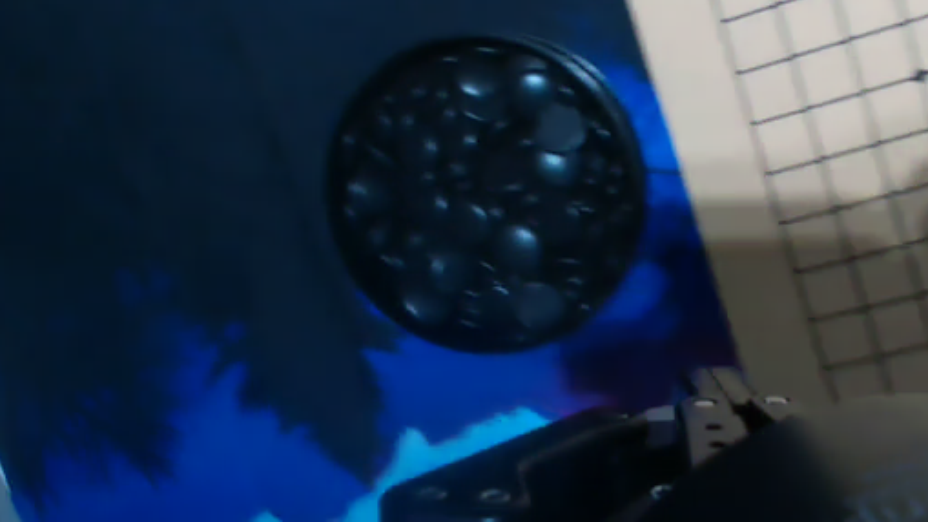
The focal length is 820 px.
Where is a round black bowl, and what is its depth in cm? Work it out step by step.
Location: (489, 167)
Endpoints: (329, 195), (644, 195)
Apparent span = 644 - 329 = 315 px
Actual span ≈ 12.9 cm
Distance from the camera = focal length · actual span / apparent span = 820 · 12.9 / 315 = 33.6 cm
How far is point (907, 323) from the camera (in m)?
0.362
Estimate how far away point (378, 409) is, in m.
0.402
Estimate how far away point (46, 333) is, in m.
0.419
